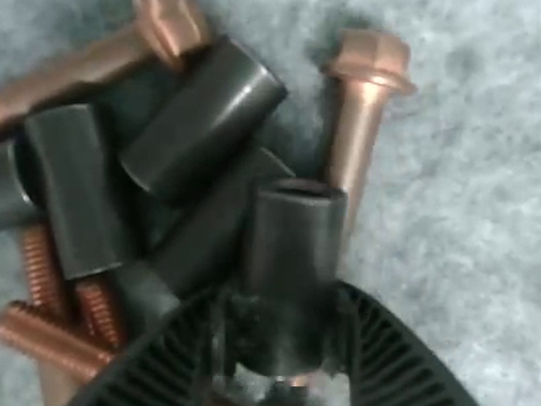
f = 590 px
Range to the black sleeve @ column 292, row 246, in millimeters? It's 106 millimeters away.
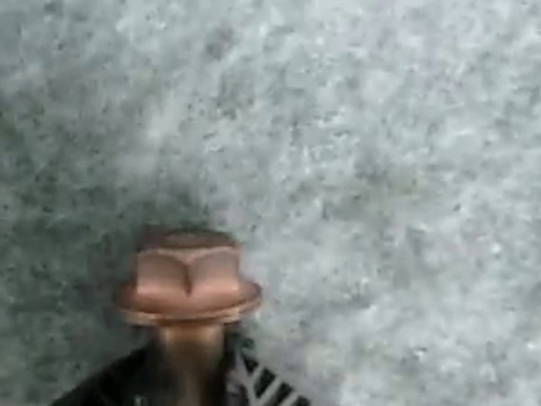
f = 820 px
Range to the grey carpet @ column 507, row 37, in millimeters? It's 124 millimeters away.
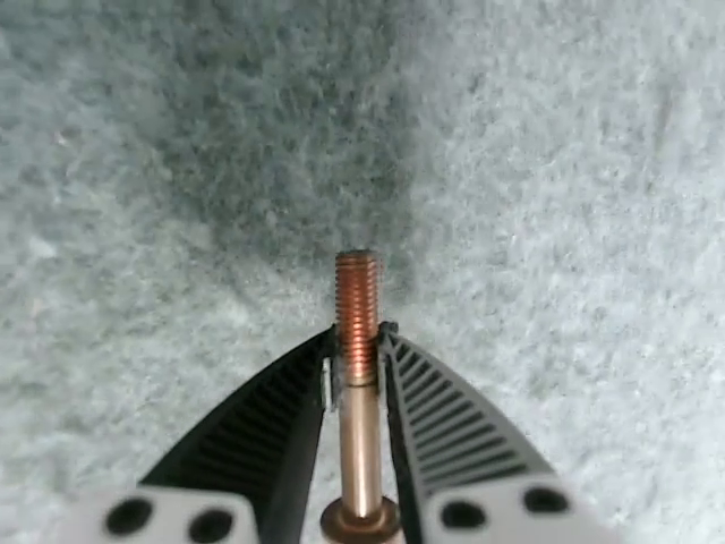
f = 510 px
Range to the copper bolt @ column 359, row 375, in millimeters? It's 120 millimeters away.
